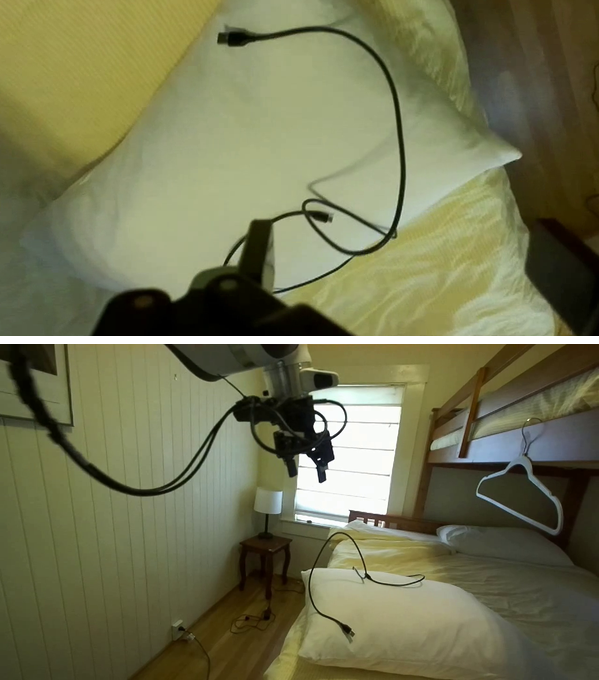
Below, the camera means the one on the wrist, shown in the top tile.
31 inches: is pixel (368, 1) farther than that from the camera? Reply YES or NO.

NO

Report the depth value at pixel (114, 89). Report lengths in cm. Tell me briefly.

Looking through the camera, pixel (114, 89) is about 70.2 centimeters away.

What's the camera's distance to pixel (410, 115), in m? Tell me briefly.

Relative to the camera, pixel (410, 115) sits at a depth of 0.549 meters.

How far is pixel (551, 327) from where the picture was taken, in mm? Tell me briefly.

From the viewpoint of this photo, pixel (551, 327) is 1110 millimeters away.

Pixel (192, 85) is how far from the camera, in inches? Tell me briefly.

Seen from the camera, pixel (192, 85) lies at a depth of 21.9 inches.

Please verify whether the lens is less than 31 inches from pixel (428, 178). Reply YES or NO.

YES

